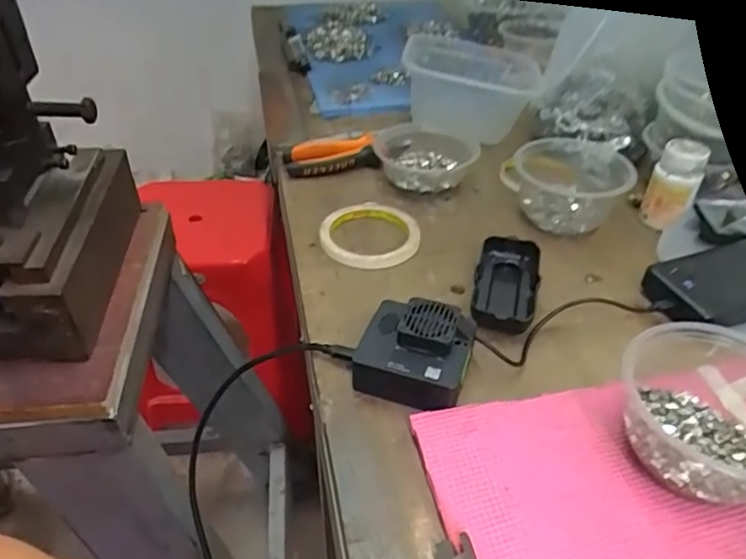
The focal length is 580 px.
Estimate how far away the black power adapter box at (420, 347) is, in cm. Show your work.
Edge pixels: (362, 336), (467, 367)
True span ~ 8.1 cm
Span in the image = sqrt((467 - 362)**2 + (367 - 336)**2) = 109 px
Depth = focal length * true span / span in the image = 580 * 8.1 / 109 = 43.1 cm
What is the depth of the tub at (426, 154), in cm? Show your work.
Edge pixels: (372, 143), (466, 173)
True span ~ 11.3 cm
Span in the image = sqrt((466 - 372)**2 + (173 - 143)**2) = 99 px
Depth = focal length * true span / span in the image = 580 * 11.3 / 99 = 66.2 cm
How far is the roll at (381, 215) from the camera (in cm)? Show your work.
Edge pixels: (318, 235), (421, 235)
True span ~ 10.3 cm
Span in the image = 421 - 318 = 103 px
Depth = focal length * true span / span in the image = 580 * 10.3 / 103 = 58.0 cm
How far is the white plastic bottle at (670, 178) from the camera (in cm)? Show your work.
Edge pixels: (691, 139), (655, 229)
True span ~ 9.7 cm
Span in the image = sqrt((691 - 655)**2 + (229 - 139)**2) = 97 px
Depth = focal length * true span / span in the image = 580 * 9.7 / 97 = 58.0 cm
